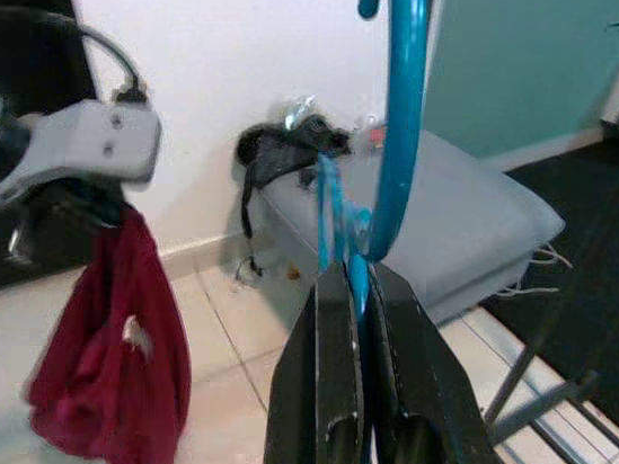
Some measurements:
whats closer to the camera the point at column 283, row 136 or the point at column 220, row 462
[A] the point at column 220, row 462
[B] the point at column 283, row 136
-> [A]
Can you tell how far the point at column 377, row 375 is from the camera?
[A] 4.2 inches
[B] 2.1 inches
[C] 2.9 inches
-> [C]
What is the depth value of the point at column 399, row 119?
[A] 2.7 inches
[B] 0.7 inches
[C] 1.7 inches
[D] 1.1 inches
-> [A]
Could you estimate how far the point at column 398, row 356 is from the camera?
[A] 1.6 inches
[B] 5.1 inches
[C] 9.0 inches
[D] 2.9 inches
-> [D]
